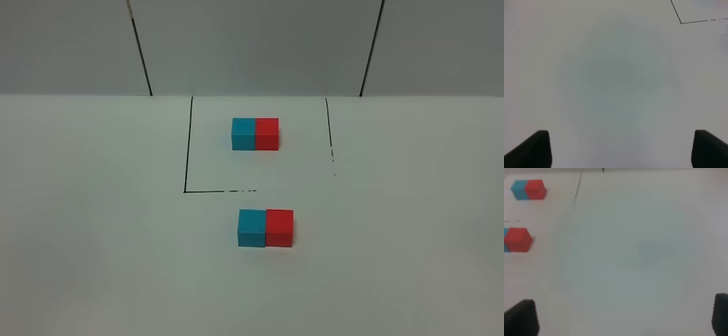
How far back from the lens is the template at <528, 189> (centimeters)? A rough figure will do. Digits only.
42
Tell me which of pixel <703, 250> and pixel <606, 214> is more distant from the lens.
pixel <606, 214>
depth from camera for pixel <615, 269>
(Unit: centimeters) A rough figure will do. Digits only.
32
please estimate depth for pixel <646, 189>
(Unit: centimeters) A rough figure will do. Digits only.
45
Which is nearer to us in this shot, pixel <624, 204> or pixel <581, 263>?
pixel <581, 263>
